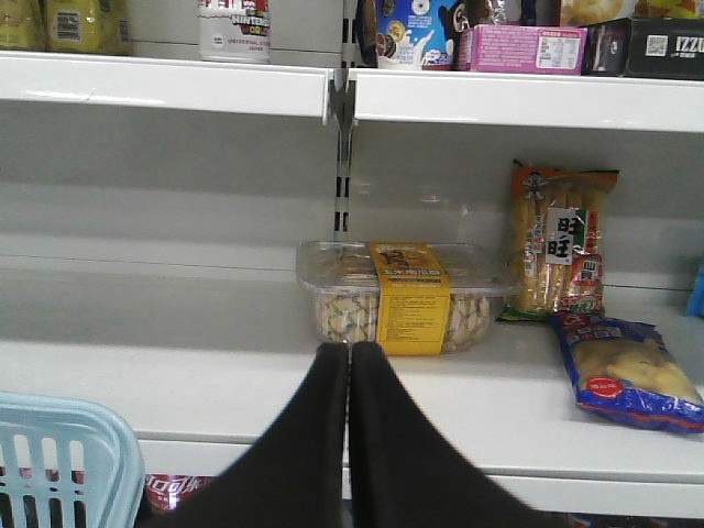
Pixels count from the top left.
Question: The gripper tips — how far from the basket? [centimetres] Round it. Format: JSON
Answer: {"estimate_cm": 28}

